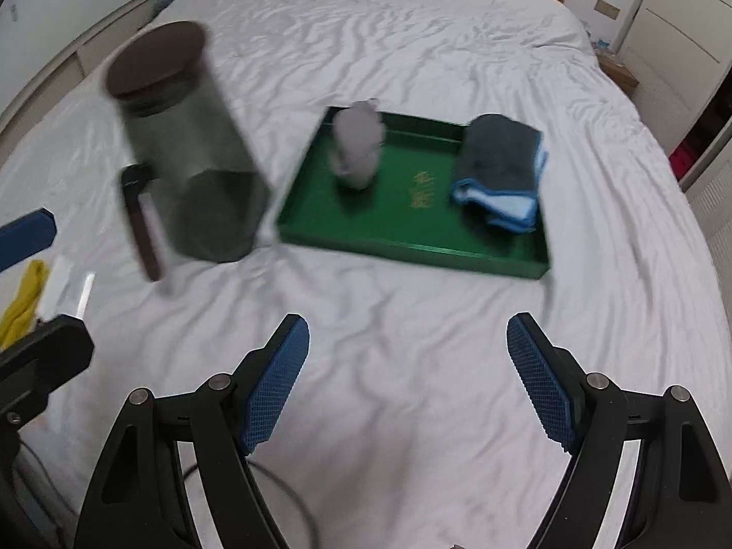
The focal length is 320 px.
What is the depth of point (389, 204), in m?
0.340
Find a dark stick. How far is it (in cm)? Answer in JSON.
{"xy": [140, 222], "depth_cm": 17.9}
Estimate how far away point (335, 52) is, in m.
0.524
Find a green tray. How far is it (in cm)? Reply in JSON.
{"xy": [393, 222], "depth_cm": 32.8}
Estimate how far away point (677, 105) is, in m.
1.029
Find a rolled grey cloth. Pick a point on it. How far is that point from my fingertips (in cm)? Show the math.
Where the fingertips would meet: at (417, 317), depth ≈ 12.9 cm
Rolled grey cloth: at (357, 151), depth ≈ 32.1 cm
Forward = object depth − fingertip depth = 32.1 − 12.9 = 19.2 cm
Right of the fingertips ≈ -6.0 cm
Down from the fingertips ≈ -11.6 cm
Straight-line distance = √(forward² + right² + down²) = √(19.2² + (-6.0)² + (-11.6)²) = 23.2 cm
